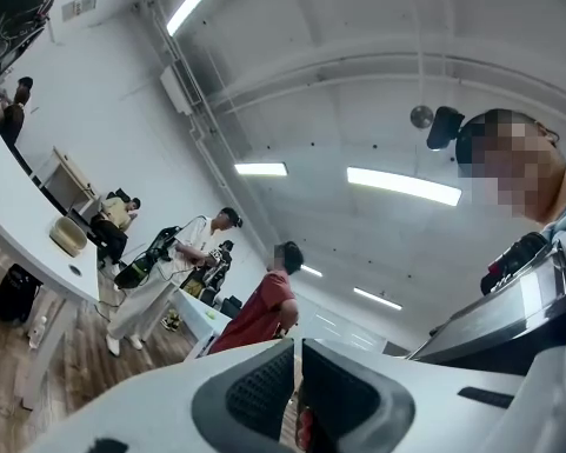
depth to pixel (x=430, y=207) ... 2.21 m
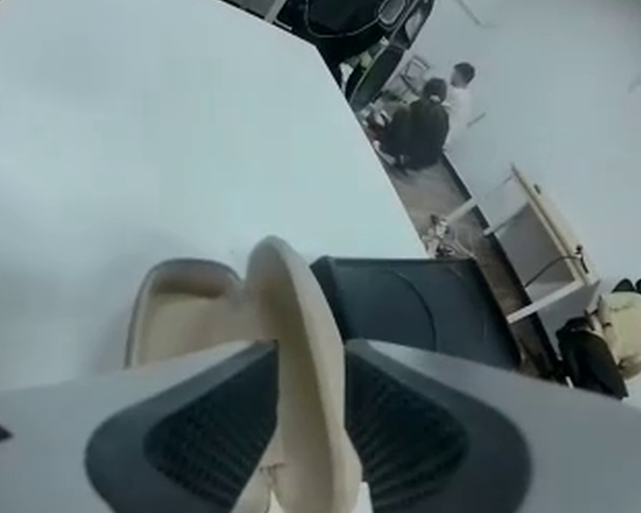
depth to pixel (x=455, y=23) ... 2.77 m
